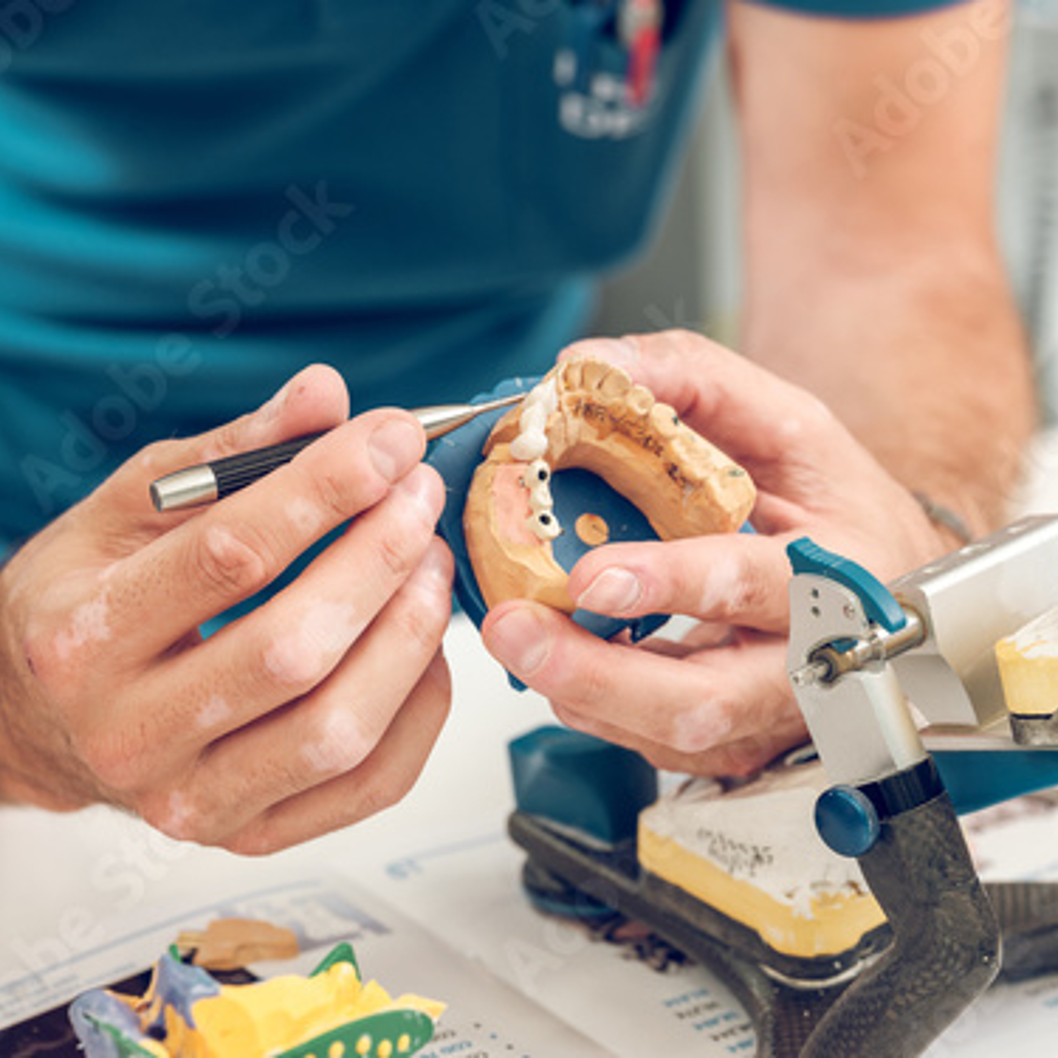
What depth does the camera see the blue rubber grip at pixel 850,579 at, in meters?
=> Approx. 0.589 m
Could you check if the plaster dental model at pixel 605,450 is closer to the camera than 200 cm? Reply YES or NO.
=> YES
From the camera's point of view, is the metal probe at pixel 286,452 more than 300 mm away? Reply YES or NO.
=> YES
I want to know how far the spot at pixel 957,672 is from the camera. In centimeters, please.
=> Approx. 61.6 cm
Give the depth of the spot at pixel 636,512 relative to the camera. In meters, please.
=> Approx. 0.668 m
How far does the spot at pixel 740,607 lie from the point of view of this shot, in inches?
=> Approx. 25.5 in
